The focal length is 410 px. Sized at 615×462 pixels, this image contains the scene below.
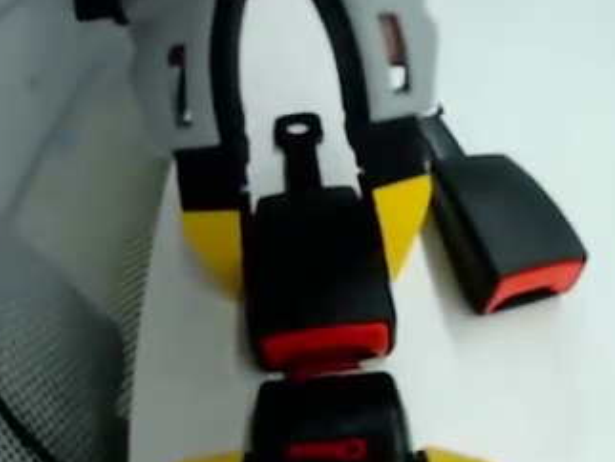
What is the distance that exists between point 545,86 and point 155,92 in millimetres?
280

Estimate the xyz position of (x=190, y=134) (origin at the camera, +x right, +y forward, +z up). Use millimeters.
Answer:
(-38, 124, 32)

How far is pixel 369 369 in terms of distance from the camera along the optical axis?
14.6 cm

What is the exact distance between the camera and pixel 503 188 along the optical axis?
0.522 ft

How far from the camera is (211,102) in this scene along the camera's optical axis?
0.393 ft

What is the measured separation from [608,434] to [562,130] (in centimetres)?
19.3

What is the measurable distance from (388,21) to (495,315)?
0.12 meters

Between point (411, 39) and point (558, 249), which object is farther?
point (558, 249)

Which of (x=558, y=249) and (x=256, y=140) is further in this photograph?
(x=256, y=140)

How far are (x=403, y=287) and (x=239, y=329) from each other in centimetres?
7.1

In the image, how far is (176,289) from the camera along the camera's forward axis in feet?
0.58

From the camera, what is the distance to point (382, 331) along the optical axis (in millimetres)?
129

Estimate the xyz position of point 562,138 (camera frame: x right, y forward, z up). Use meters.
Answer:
(0.165, 0.221, 0.065)

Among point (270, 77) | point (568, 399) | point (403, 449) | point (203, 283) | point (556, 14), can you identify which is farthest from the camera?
point (556, 14)

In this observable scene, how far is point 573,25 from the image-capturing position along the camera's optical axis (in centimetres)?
35.1

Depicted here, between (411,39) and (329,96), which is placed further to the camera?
(329,96)

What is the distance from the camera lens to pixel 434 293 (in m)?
0.16

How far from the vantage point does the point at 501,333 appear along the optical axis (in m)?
0.15

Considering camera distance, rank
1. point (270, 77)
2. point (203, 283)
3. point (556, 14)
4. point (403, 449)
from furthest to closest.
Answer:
1. point (556, 14)
2. point (270, 77)
3. point (203, 283)
4. point (403, 449)

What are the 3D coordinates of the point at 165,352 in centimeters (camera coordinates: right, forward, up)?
(-6.0, 15.7, -5.0)

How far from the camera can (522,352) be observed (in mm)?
142

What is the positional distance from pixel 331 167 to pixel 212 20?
118 millimetres

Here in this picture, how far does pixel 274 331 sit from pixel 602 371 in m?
0.14
